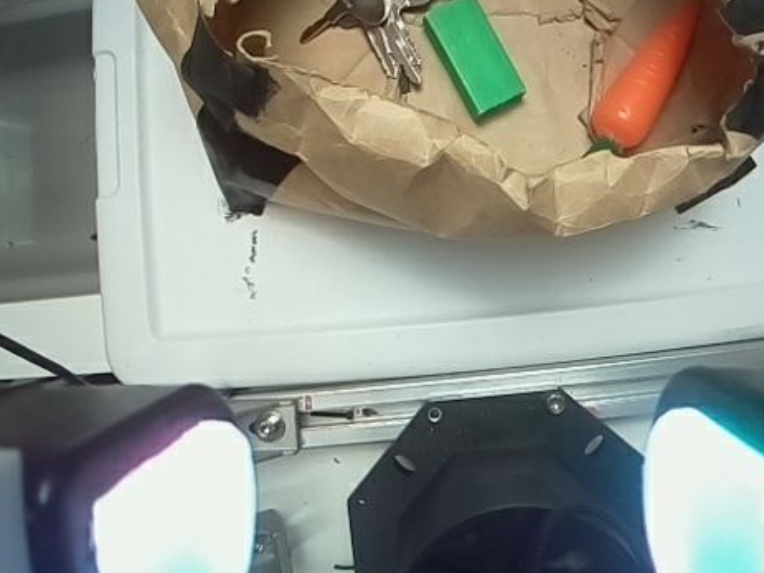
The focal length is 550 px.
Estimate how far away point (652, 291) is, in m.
0.288
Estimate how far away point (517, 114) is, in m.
0.294
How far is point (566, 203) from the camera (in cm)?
18.0
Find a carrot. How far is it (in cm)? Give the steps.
Position in the image: (649, 75)
Opposite edges: (634, 59), (673, 83)
Span in pixels = √((673 − 634)² + (83 − 59)²) = 46 px
Actual span ≈ 2.3 cm
Distance = focal length × actual span / span in pixels = 550 × 2.3 / 46 = 27.5 cm
